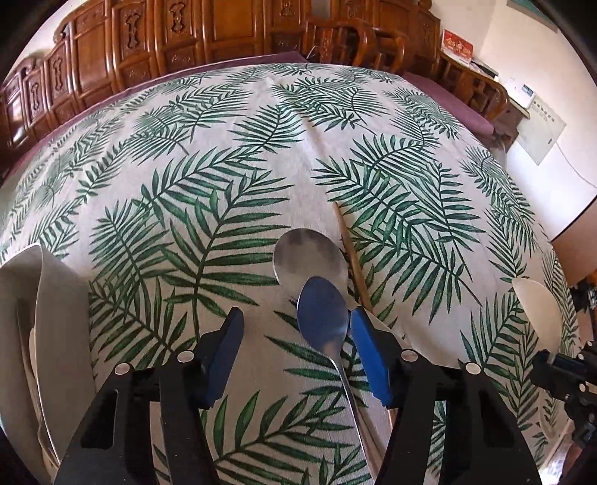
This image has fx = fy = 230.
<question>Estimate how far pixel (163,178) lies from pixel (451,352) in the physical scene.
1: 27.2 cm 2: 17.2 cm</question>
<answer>1</answer>
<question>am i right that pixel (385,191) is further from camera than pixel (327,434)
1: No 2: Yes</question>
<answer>2</answer>
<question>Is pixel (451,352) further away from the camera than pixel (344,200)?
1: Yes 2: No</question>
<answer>2</answer>
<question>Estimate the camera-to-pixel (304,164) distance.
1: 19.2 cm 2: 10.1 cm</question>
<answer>1</answer>
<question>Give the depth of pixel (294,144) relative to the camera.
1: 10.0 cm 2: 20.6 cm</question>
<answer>2</answer>
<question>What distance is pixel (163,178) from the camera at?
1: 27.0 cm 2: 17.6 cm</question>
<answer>2</answer>
